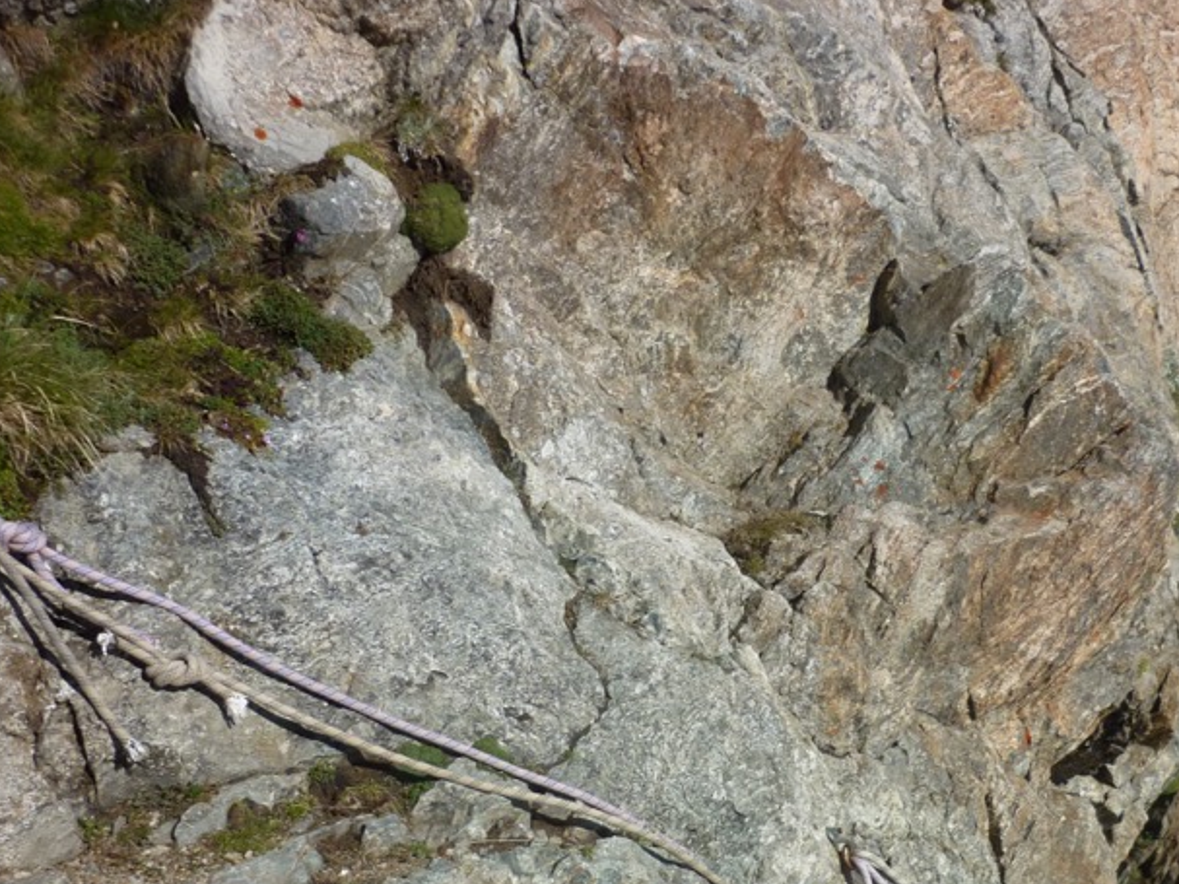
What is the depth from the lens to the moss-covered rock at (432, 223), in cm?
235.0
